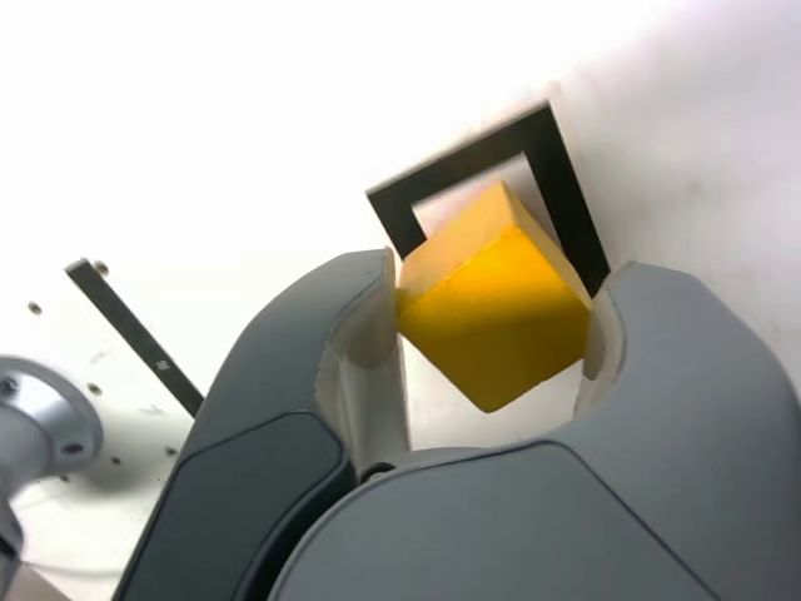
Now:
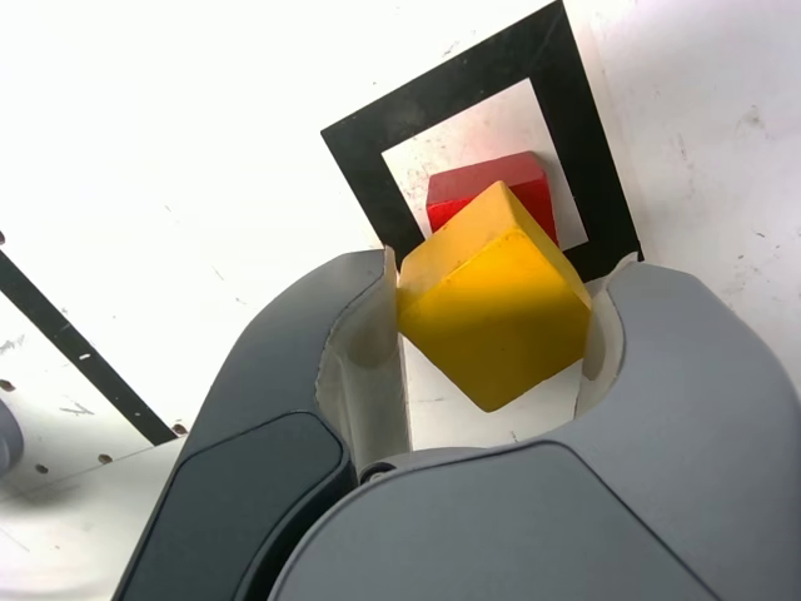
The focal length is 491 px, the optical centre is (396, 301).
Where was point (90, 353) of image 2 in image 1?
[168, 363]
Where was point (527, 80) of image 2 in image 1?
[525, 153]
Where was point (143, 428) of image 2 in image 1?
hidden
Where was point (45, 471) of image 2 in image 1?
[119, 463]
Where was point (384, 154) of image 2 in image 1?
[413, 205]
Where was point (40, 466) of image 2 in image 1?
[115, 458]
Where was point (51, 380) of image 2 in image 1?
[133, 384]
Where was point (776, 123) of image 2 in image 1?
[716, 185]
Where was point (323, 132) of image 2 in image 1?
[366, 192]
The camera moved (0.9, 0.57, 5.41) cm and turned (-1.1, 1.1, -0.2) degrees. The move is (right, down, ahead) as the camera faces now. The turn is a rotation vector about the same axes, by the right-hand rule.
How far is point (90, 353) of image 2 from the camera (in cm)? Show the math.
Match in image 1: (168, 363)
Lens distortion: small
With the camera's turn undone = (168, 363) rotated by (1.1, -1.1, 0.2) degrees = (157, 353)
Disparity in x = 157 - 90 = 67 px
Pixels from centre = 157 - 396 = -239 px
Depth = (focal length * move right - pixels from centre * move ahead) / disparity = (491 * 0.9 - (-239) * 5.41) / 67 = (441.9 - (-1292.99)) / 67 = 1734.89 / 67 = 25.9 cm
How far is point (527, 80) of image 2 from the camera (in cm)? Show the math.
Match in image 1: (525, 153)
Lens distortion: small
With the camera's turn undone = (525, 153) rotated by (1.1, -1.1, 0.2) degrees = (516, 144)
Disparity in y = 144 - 80 = 64 px
Pixels from centre = 144 - 301 = -157 px
Depth = (focal length * move down - pixels from centre * move ahead) / disparity = (491 * 0.57 - (-157) * 5.41) / 64 = (279.87 - (-849.37)) / 64 = 1129.24 / 64 = 17.6 cm
